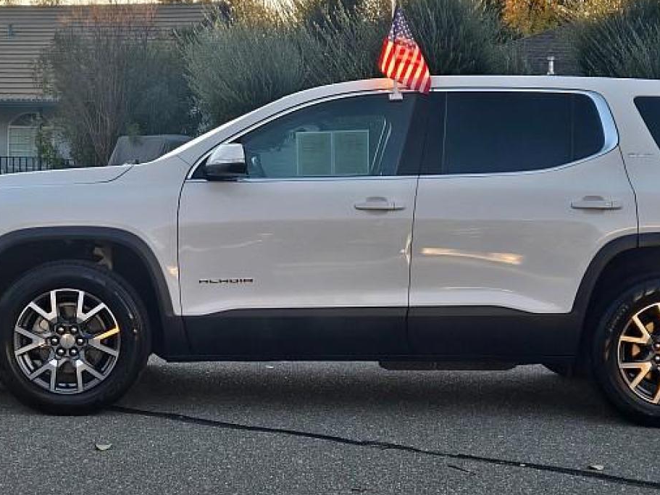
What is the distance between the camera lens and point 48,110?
3467 centimetres

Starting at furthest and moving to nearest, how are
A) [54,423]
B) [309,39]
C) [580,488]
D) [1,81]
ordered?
[1,81] → [309,39] → [54,423] → [580,488]

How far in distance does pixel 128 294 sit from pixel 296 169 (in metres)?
1.18

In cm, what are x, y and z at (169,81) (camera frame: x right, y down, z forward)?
(-378, -391, 2631)

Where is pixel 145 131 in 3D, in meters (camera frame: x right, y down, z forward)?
(-4.35, -2.73, 26.28)

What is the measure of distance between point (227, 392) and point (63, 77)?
21128mm

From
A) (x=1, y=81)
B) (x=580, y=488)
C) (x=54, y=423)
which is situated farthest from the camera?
(x=1, y=81)

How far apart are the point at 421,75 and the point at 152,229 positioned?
5.87 feet

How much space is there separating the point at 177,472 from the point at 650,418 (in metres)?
2.69

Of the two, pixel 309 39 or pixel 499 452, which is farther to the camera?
pixel 309 39

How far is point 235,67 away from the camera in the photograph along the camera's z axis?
20.8 m

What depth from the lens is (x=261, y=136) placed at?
6434 mm

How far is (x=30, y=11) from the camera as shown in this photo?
3928 centimetres

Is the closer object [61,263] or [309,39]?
[61,263]

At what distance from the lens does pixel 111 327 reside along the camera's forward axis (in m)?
6.22

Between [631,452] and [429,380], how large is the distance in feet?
7.43

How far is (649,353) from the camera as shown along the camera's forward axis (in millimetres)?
6162

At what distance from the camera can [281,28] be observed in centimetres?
2212

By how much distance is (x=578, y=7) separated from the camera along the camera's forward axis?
22.0 m

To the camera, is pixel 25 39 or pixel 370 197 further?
pixel 25 39

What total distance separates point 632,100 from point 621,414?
1827mm

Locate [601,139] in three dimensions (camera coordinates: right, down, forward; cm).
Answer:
(157, -62, 637)

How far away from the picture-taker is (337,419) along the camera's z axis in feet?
20.6
